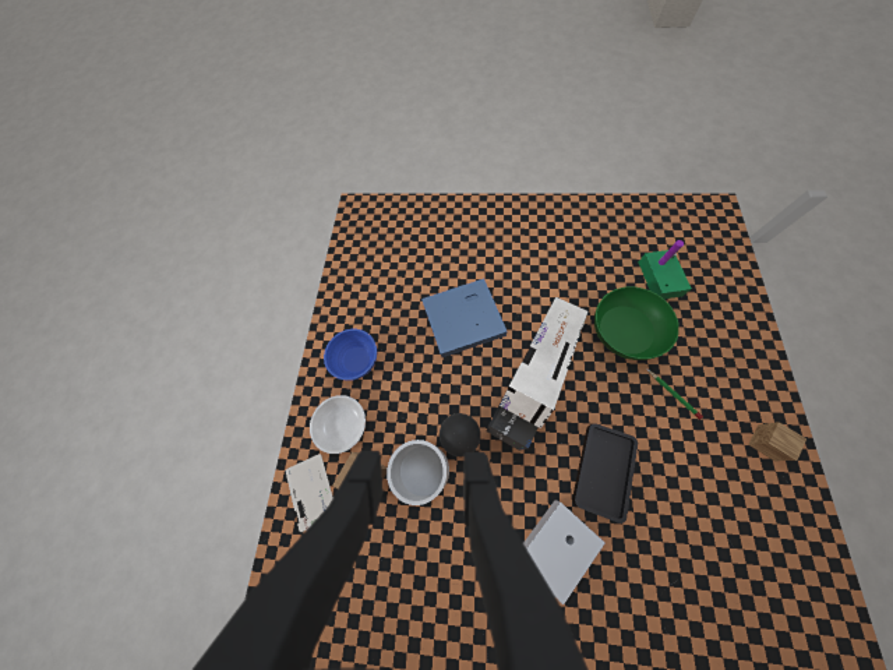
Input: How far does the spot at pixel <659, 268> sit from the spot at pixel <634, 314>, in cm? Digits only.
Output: 8.6
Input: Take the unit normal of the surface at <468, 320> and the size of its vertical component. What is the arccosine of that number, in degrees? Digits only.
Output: 0
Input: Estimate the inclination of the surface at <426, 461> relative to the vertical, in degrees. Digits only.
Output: 90
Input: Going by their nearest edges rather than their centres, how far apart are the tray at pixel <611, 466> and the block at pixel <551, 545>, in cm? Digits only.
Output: 1.2
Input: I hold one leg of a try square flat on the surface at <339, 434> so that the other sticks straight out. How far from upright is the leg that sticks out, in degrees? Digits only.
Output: 3
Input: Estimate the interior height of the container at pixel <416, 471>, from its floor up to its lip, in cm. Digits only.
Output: 5.7
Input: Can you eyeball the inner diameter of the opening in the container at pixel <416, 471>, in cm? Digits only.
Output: 6.5
